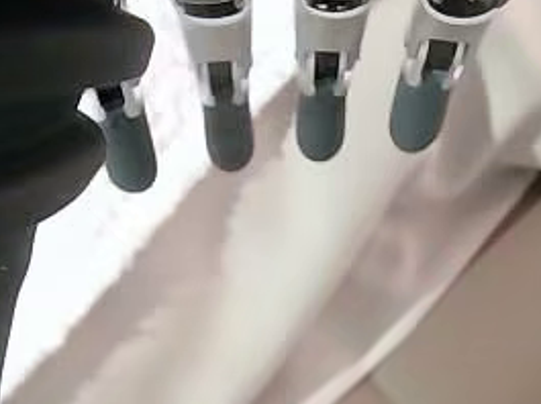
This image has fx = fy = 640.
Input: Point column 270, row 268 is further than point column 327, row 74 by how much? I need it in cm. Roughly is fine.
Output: approx. 12 centimeters
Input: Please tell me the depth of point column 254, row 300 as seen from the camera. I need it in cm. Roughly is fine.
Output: approx. 28 centimeters
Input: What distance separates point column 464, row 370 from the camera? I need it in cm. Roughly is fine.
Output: approx. 31 centimeters
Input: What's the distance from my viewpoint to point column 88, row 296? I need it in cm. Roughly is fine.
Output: approx. 24 centimeters
